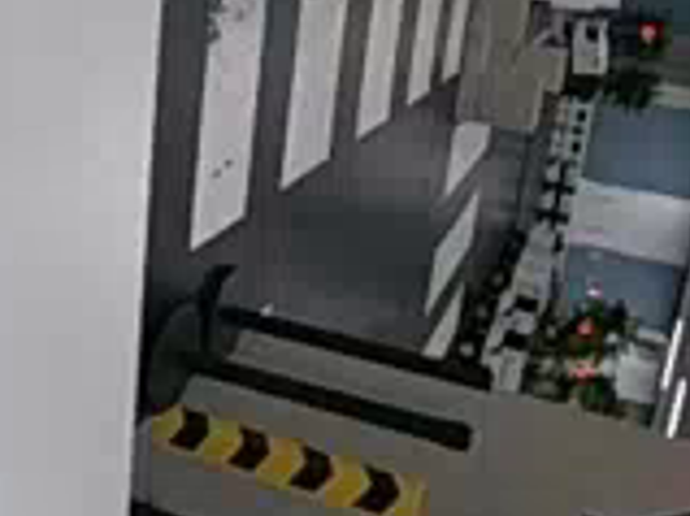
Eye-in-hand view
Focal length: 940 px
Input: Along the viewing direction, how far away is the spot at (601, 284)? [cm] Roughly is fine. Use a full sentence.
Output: The camera is separated from the spot at (601, 284) by 1524 cm.
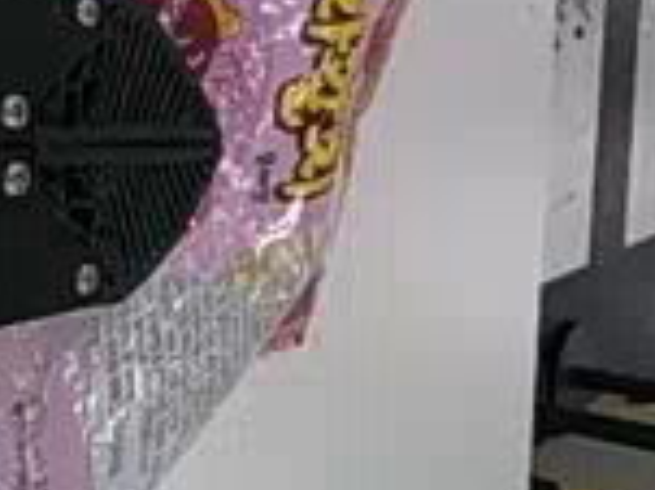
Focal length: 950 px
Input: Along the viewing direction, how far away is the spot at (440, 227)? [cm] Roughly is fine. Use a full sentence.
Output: The camera is separated from the spot at (440, 227) by 44 cm.
